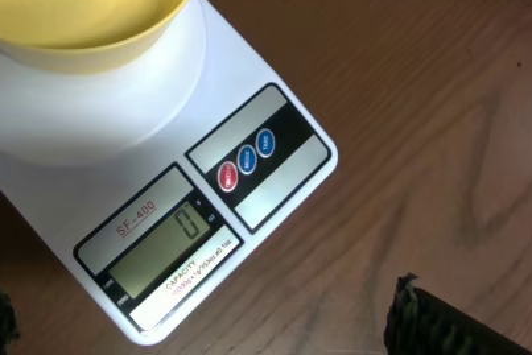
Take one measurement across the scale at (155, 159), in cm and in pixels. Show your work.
Real size ~ 15.0 cm
Edges: (7, 197), (218, 14)
Apparent size = sqrt((218 - 7)**2 + (197 - 14)**2) = 279 px
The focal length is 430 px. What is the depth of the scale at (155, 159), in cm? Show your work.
Distance from the camera = focal length * real size / apparent size = 430 * 15.0 / 279 = 23.1 cm
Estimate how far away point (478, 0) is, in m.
0.312
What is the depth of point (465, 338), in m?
0.074
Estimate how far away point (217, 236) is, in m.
0.218
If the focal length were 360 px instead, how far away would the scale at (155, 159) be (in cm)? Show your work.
Distance from the camera = focal length * real size / apparent size = 360 * 15.0 / 279 = 19.4 cm
